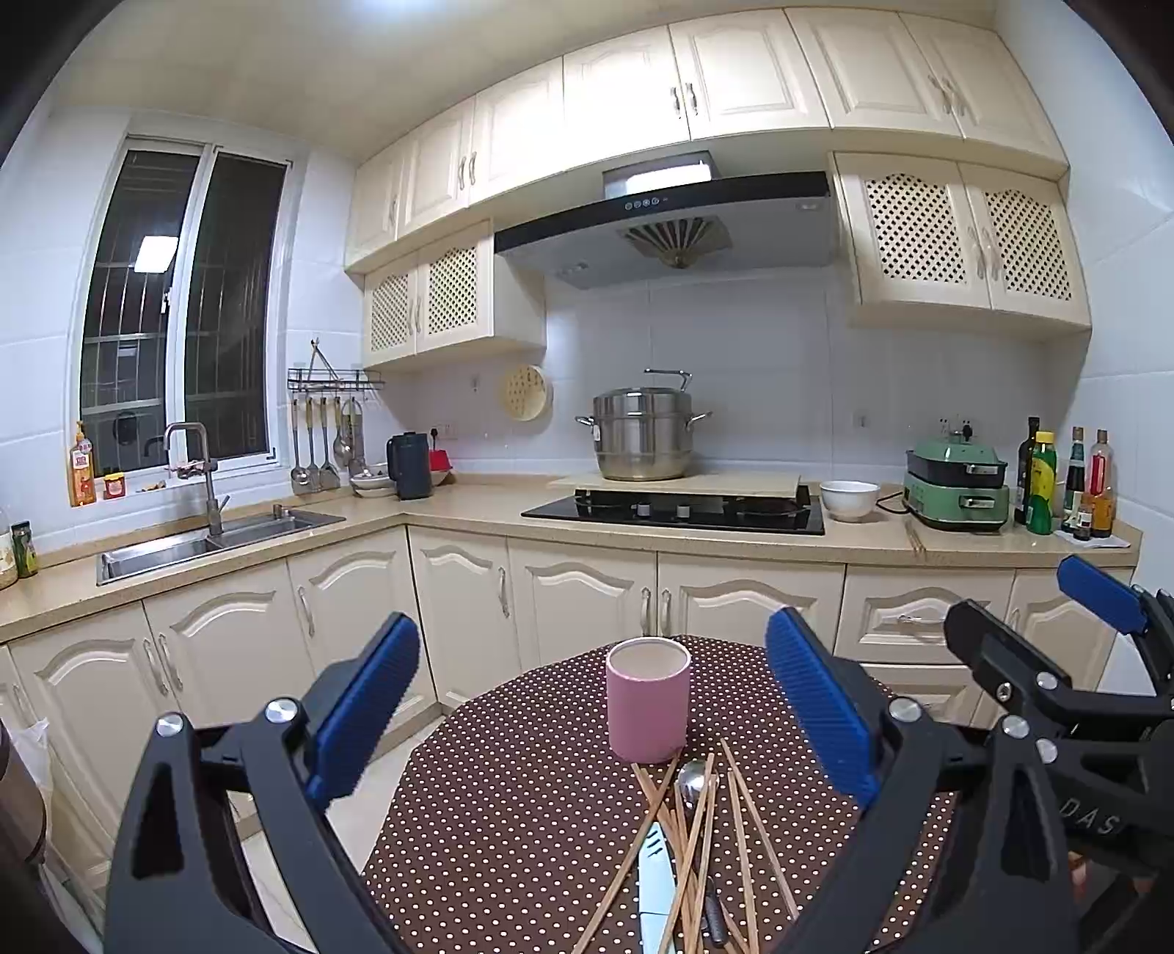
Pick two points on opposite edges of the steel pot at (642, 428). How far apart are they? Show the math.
Actual size: about 28.7 cm
Edges: (597, 458), (691, 407)
Size in the image = sqrt((691 - 597)^2 + (458 - 407)^2) = 107 px
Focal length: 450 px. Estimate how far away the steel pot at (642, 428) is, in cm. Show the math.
Distance from the camera = focal length * actual size / size in the image = 450 * 28.7 / 107 = 120.7 cm
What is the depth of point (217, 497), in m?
1.177
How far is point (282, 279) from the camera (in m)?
1.343
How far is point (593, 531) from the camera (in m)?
1.014
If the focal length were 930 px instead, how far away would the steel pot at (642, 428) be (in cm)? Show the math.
Distance from the camera = focal length * actual size / size in the image = 930 * 28.7 / 107 = 249.4 cm
